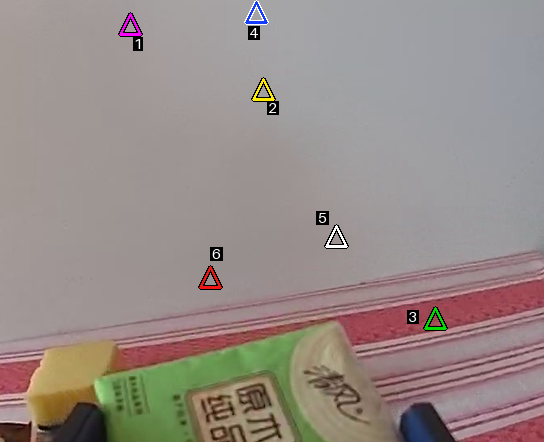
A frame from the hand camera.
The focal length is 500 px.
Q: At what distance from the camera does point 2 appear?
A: I'd estimate 397 mm.
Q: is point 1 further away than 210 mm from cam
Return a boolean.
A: True
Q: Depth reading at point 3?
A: Looks like 370 mm.
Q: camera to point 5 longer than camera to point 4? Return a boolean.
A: True
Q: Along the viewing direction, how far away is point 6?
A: Roughly 429 mm from the viewpoint.
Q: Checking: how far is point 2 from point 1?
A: Roughly 119 mm in a straight line.
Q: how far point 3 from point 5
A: Estimated: 117 mm.
